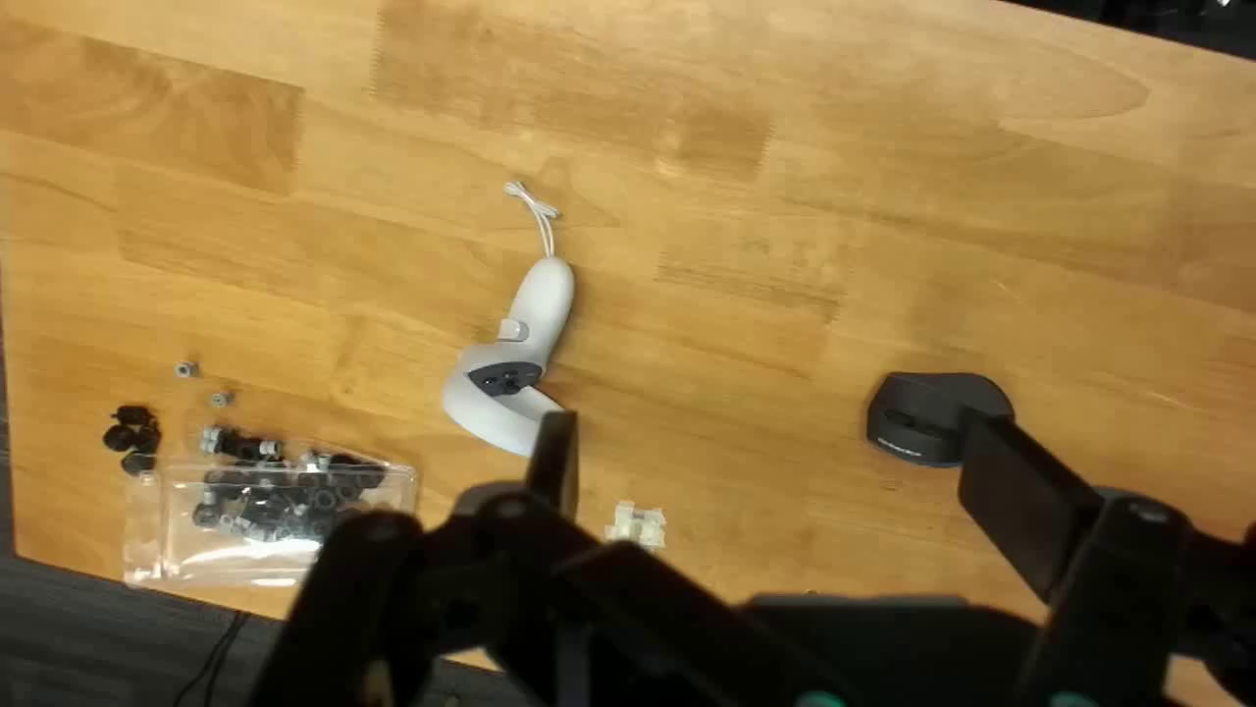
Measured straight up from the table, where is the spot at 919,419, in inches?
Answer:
1.0
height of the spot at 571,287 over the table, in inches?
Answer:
0.9
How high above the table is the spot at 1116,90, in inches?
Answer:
0.0
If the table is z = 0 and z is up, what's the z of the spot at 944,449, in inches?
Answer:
1.4
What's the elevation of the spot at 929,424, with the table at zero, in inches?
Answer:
1.2
